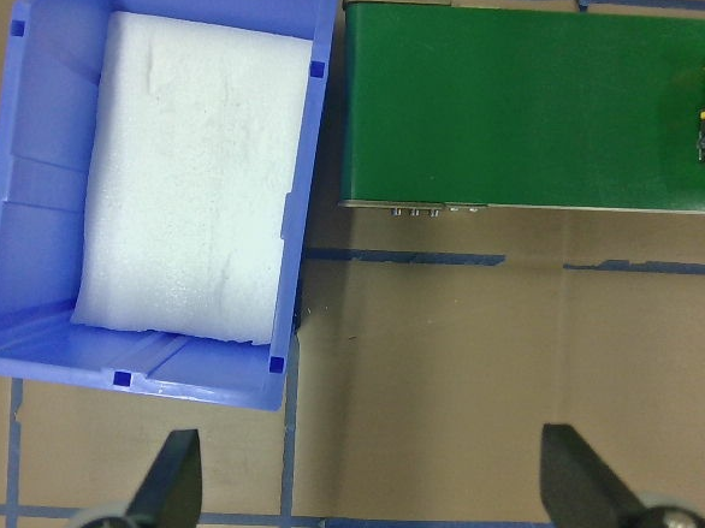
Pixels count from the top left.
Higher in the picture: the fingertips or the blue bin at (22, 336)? the blue bin at (22, 336)
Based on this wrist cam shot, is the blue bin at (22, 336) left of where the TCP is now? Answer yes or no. yes
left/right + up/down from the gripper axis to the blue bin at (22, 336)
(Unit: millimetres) 225 to the left and 35 down
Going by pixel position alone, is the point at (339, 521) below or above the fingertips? below
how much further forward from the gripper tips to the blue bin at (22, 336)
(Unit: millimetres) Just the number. 226
